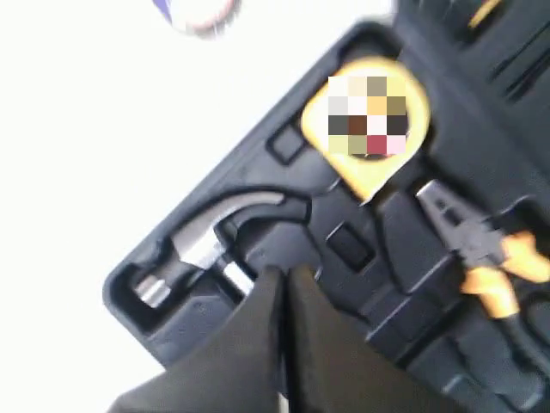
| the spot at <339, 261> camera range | 243 mm |
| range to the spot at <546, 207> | 232 mm |
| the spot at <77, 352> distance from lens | 271 mm |
